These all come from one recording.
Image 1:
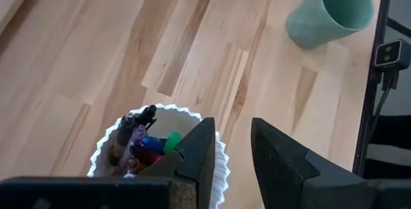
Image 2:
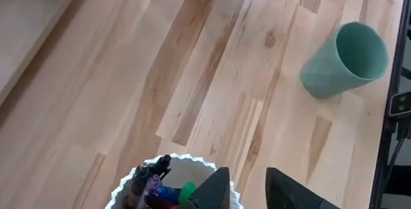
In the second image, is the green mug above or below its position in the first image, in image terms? Below
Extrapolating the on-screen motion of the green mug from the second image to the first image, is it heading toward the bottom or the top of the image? The top
